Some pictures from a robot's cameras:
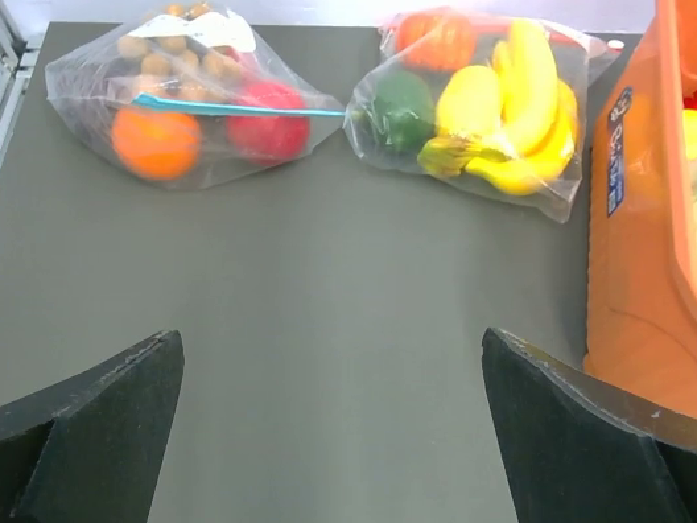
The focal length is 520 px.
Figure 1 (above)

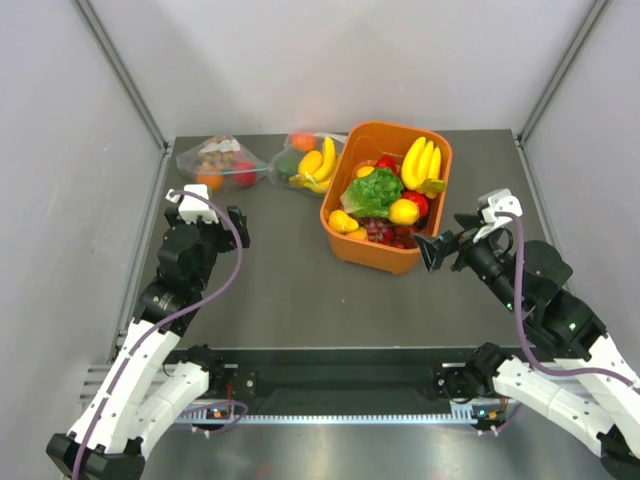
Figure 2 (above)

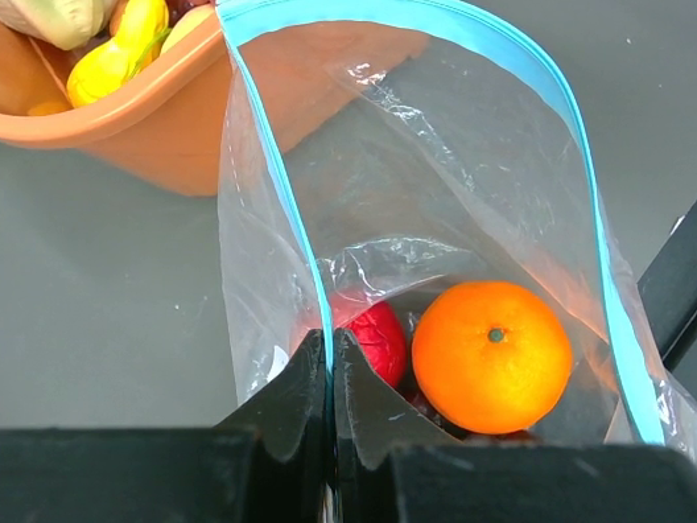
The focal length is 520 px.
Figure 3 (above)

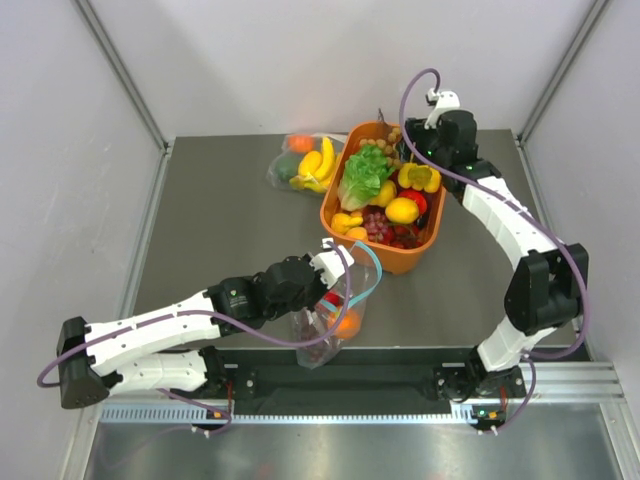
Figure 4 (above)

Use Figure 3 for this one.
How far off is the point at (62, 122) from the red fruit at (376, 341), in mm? I'd say 170 mm.
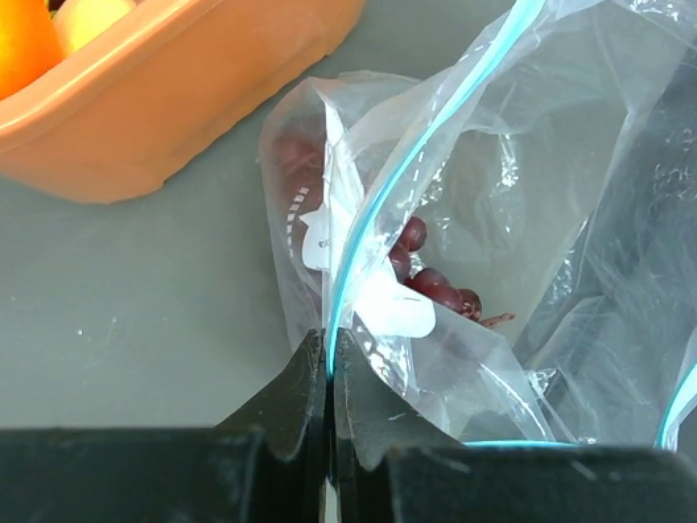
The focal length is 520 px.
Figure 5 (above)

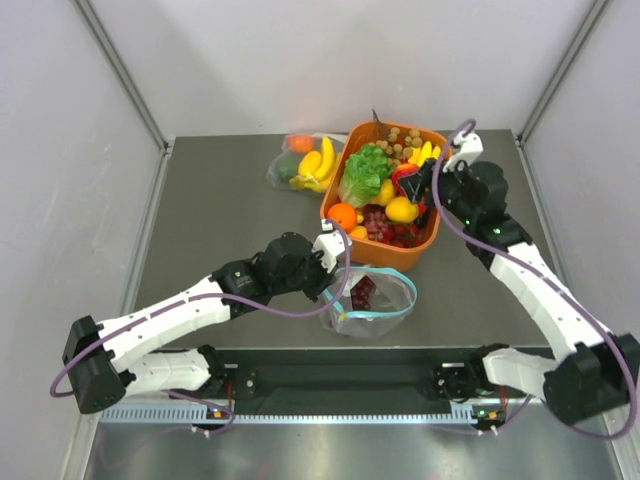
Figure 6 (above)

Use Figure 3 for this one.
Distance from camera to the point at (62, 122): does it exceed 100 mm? Yes
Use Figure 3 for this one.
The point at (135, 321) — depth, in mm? Roughly 348 mm.
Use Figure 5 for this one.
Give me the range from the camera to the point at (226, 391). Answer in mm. Maybe 299 mm.
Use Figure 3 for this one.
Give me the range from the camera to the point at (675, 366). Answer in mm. About 296 mm.
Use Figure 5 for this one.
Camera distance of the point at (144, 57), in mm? About 158 mm from the camera.
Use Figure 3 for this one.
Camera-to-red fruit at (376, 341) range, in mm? It's 264 mm away.
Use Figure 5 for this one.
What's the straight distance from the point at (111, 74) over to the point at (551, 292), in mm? Estimated: 270 mm.
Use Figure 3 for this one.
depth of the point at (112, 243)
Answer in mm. I'd say 359 mm.
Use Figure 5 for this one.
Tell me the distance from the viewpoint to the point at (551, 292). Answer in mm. The depth is 322 mm.
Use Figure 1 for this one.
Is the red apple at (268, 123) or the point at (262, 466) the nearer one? Looks like the point at (262, 466).
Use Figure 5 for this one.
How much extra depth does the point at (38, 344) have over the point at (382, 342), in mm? Estimated 119 mm.
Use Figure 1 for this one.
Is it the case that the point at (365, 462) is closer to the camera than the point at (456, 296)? Yes
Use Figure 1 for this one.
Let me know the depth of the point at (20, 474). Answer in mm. 71 mm.
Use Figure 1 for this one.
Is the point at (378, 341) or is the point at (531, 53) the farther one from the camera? Probably the point at (531, 53).
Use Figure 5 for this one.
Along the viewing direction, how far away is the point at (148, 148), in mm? Depth: 230 mm.
